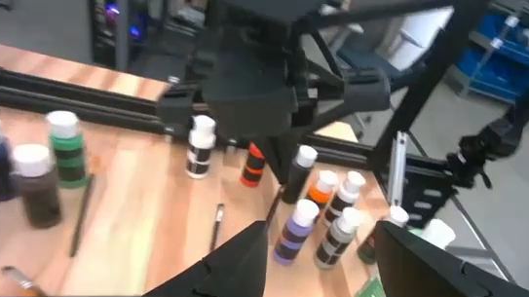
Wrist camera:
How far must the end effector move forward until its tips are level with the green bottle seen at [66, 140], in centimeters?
26.2
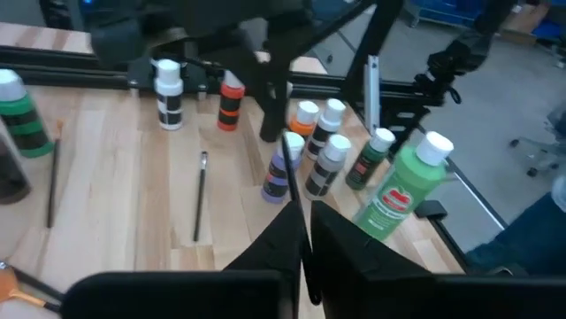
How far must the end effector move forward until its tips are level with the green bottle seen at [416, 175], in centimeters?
16.6
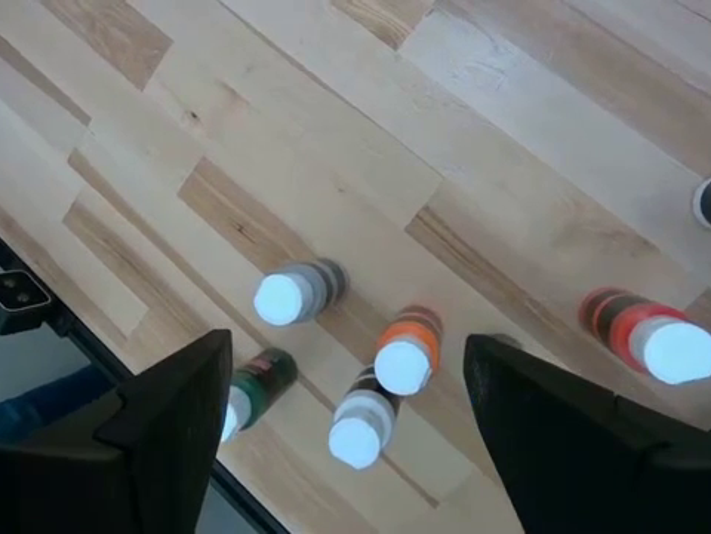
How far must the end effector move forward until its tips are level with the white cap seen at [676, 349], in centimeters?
8.0
